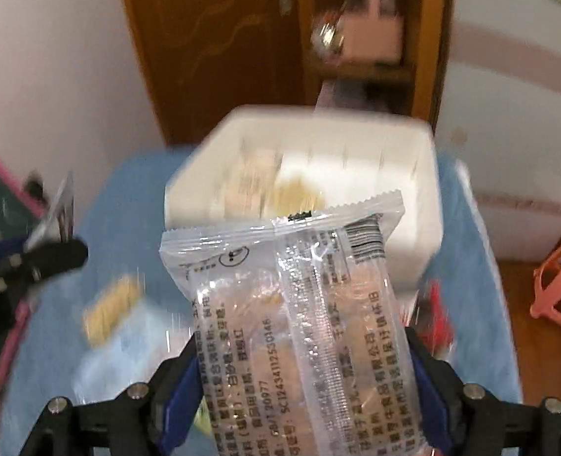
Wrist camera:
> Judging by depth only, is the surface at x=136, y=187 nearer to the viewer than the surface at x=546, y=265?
Yes.
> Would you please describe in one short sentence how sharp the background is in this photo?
The background is blurry and out of focus.
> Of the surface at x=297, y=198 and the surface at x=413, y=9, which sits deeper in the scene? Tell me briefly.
Farther: the surface at x=413, y=9
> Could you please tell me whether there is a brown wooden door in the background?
Yes, there is.
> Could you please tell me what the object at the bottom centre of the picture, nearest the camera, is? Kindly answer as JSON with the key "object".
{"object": "packaged item in a clear plastic wrapper with printed text"}
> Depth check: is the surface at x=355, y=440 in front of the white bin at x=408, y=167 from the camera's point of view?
Yes.
